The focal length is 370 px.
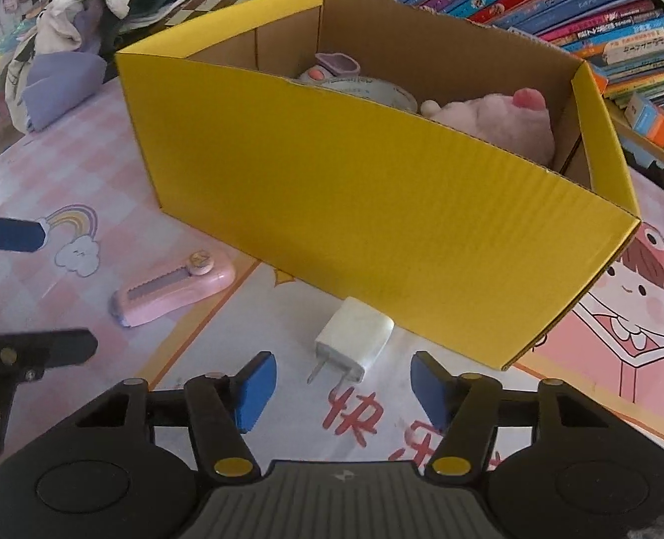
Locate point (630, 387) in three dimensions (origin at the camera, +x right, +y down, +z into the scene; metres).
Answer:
(0.193, 0.077, 0.173)

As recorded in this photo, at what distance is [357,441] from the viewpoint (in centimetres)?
15.8

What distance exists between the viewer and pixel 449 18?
236 mm

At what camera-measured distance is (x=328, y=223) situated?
0.525ft

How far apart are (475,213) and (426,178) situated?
0.021 meters

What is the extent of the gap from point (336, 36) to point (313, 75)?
2.21 inches

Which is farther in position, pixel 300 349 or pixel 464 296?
pixel 300 349

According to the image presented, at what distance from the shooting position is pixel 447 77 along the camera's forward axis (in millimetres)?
272

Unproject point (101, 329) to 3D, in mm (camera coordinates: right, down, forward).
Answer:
(-133, 34, 182)

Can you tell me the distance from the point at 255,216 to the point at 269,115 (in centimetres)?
6.3

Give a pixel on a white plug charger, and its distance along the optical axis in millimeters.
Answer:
[351, 344], 161 millimeters

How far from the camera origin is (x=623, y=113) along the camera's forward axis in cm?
35.5

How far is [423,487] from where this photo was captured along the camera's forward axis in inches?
1.97

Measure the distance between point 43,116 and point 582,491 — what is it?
1.642 ft

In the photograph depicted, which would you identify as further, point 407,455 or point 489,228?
point 407,455

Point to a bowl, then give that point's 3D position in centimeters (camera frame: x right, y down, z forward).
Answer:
(379, 90), at (3.8, -14.5, 27.4)

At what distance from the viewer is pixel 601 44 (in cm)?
32.6

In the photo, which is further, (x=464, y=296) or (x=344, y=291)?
(x=344, y=291)

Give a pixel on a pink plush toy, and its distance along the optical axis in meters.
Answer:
(503,119), 0.212 meters

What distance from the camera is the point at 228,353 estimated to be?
0.595 ft
